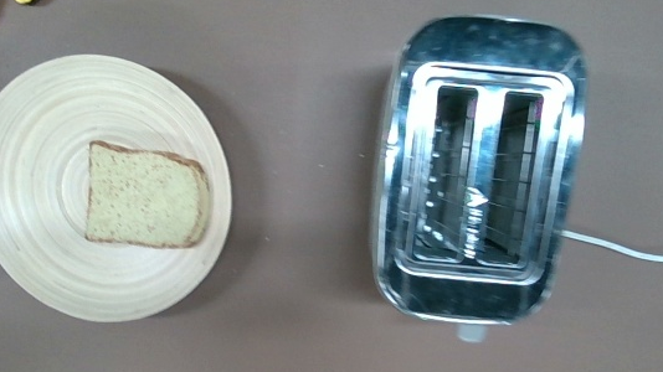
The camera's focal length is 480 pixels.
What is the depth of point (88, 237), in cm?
57.1
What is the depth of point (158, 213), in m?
0.548
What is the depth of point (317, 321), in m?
0.600
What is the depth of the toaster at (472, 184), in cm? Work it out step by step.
Real size ≈ 24.4 cm
Edges: (450, 320), (500, 18)
Apparent size = √((500 - 450)² + (320 - 18)²) = 306 px
Depth = focal length × real size / apparent size = 480 × 24.4 / 306 = 38.3 cm
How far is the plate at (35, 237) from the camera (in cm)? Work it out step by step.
Real size ≈ 30.3 cm
Edges: (100, 56), (100, 321)
Apparent size = 321 - 56 = 265 px
Depth = focal length × real size / apparent size = 480 × 30.3 / 265 = 54.9 cm
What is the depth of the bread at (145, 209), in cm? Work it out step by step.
Real size ≈ 11.0 cm
Edges: (142, 246), (152, 151)
Apparent size = √((152 - 142)² + (246 - 151)²) = 96 px
Depth = focal length × real size / apparent size = 480 × 11.0 / 96 = 55.0 cm
